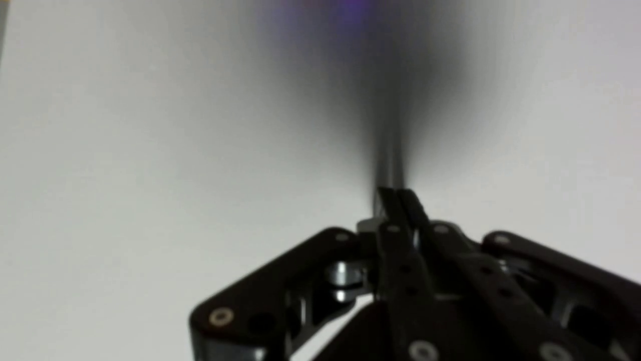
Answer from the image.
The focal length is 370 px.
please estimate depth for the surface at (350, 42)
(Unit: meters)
0.189
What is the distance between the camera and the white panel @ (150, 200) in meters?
0.222
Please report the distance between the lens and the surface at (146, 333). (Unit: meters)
0.255
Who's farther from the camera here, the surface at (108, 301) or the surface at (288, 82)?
surface at (108, 301)
